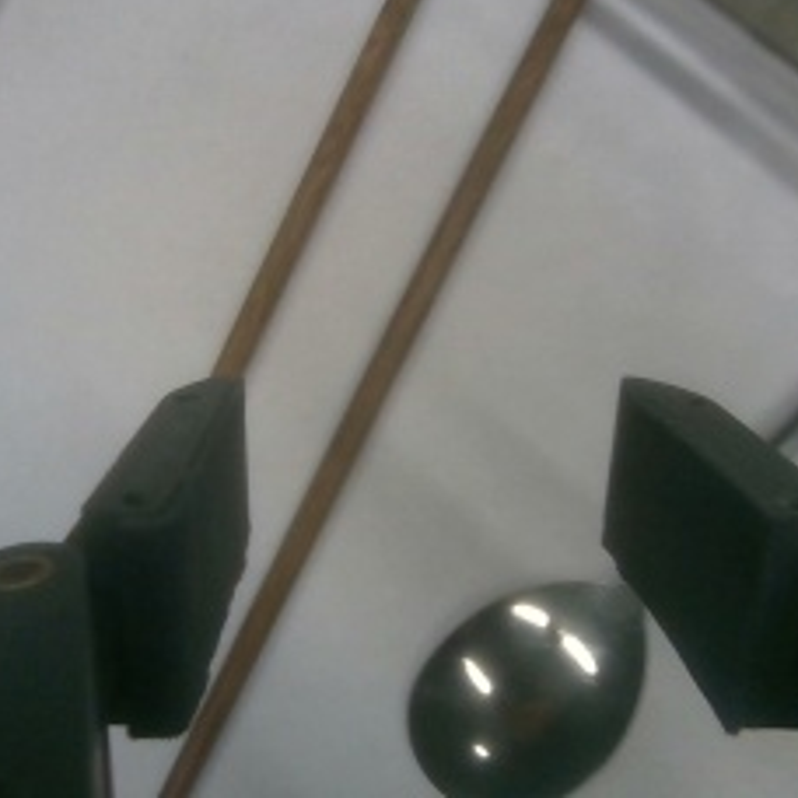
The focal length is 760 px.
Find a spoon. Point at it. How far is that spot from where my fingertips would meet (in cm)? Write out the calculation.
Where the fingertips would meet: at (419, 422), depth ≈ 11.2 cm
Spoon: at (526, 684), depth ≈ 15.2 cm
Forward = object depth − fingertip depth = 15.2 − 11.2 = 4.0 cm
Right of the fingertips ≈ 2.5 cm
Down from the fingertips ≈ 5.5 cm
Total distance = √(forward² + right² + down²) = √(4.0² + 2.5² + 5.5²) = 7.2 cm
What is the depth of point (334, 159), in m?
0.177
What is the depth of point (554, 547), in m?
0.158
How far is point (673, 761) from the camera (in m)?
0.149
